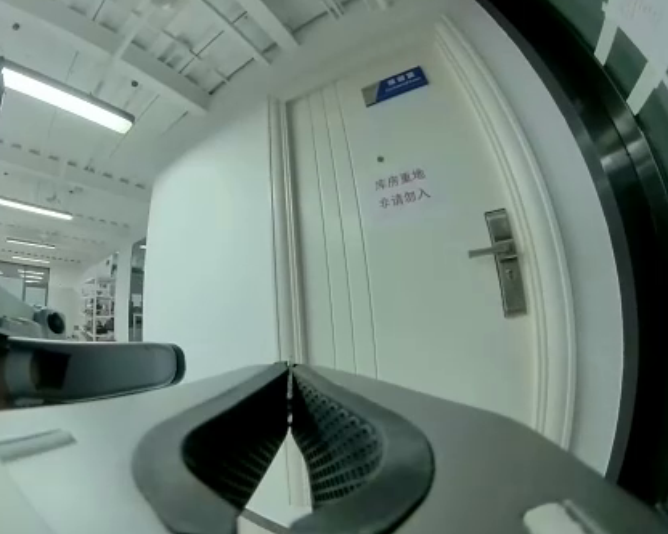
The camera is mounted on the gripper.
the surface at x=294, y=217 z-depth = 102.6 cm
larger camera distance the surface at x=346, y=103 or the surface at x=463, y=125 = the surface at x=346, y=103
camera range to the surface at x=217, y=212 = 120.7 cm
